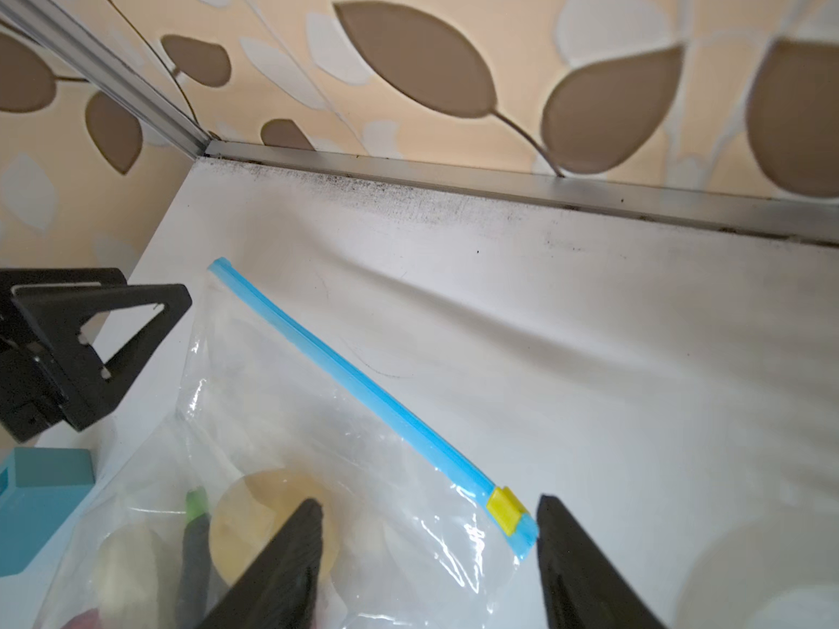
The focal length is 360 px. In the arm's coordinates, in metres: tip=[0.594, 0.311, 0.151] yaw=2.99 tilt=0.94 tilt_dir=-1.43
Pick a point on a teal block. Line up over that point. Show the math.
Teal block: at (40, 484)
Going straight down, the gripper lands at: (513, 499)
Gap right in the picture ≈ -0.412 m
Gap up in the picture ≈ 0.008 m
Picture right, in the arm's axes = (cos(yaw), sin(yaw)) = (cos(2.99), sin(2.99)) = (-0.989, 0.151)
Picture up, in the arm's axes = (-sin(yaw), cos(yaw)) = (-0.151, -0.989)
Move = gap right * picture right + gap up * picture up = -0.412 * (-0.989, 0.151) + 0.008 * (-0.151, -0.989) = (0.406, -0.070) m
Target = tip + move = (0.594, 0.311) + (0.406, -0.070) = (1.000, 0.241) m
Length of the move = sqrt(0.406^2 + (-0.070)^2) = 0.412 m
Already lined up (within 0.02 m)? 0.412 >= 0.02, so no
